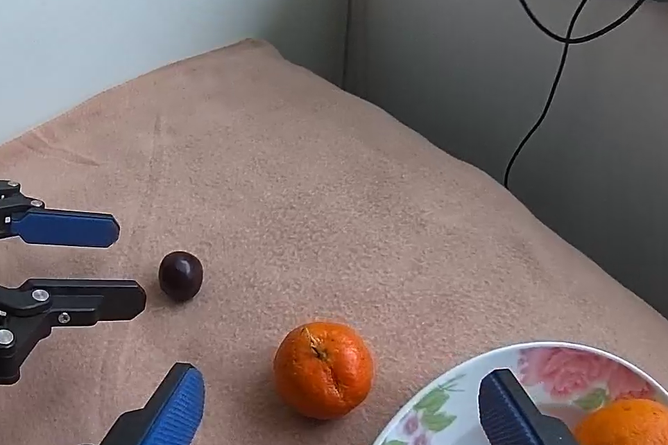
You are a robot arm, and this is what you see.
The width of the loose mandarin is 4.1 cm.
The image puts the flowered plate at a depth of 15.2 cm.
